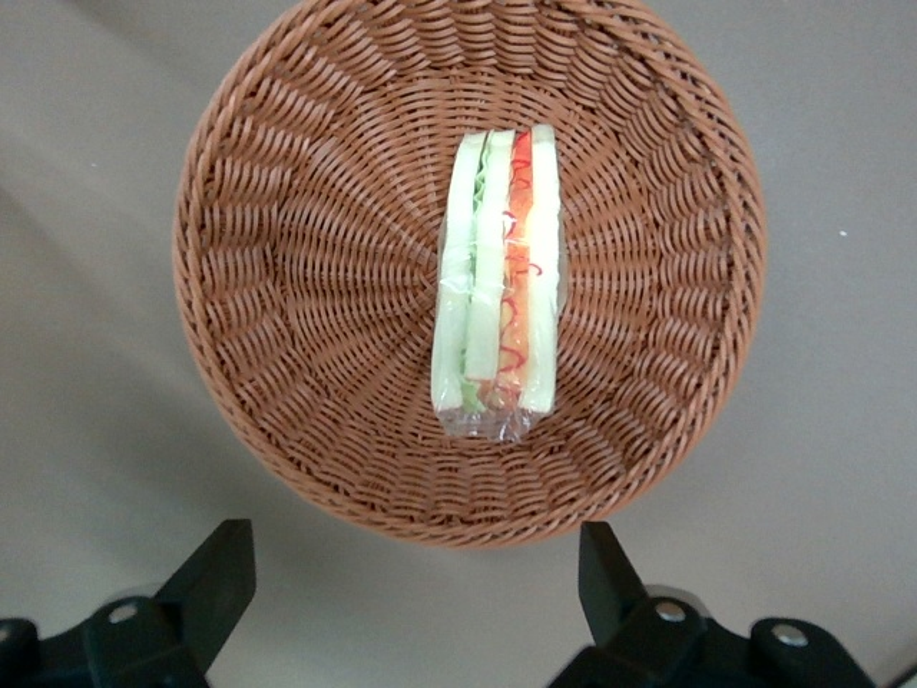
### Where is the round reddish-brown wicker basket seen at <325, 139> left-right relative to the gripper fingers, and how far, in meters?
left by 0.062 meters

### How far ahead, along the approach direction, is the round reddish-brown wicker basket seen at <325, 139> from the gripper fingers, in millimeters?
approximately 167 millimeters

